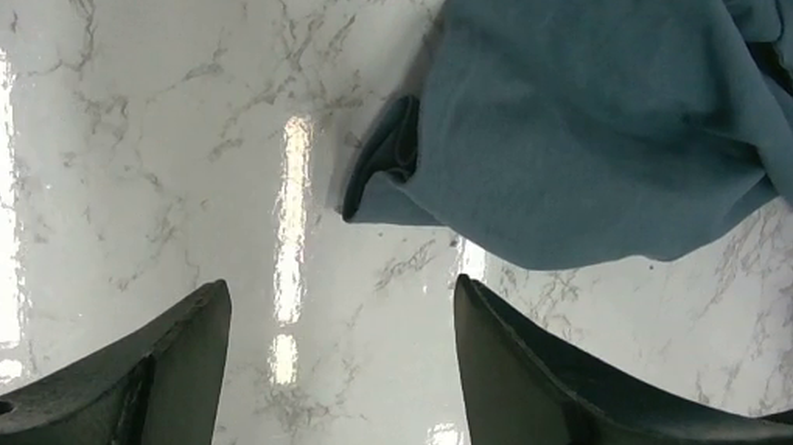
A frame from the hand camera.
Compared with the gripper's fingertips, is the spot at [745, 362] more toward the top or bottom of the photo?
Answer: bottom
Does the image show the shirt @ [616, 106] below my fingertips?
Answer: no
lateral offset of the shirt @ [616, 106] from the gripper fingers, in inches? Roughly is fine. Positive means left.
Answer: -6
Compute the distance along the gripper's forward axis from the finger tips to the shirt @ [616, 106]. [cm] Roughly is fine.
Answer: 18
